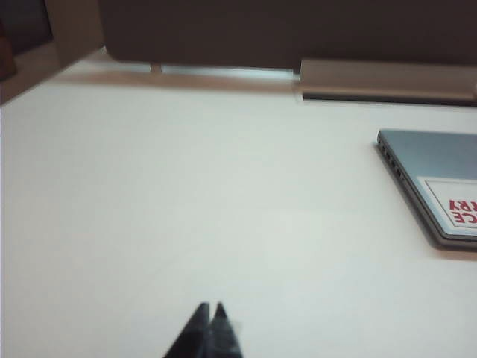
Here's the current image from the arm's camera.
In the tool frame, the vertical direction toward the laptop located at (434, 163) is down.
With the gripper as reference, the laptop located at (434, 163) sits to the right.
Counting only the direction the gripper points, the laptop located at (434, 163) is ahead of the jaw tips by 30.8 cm.
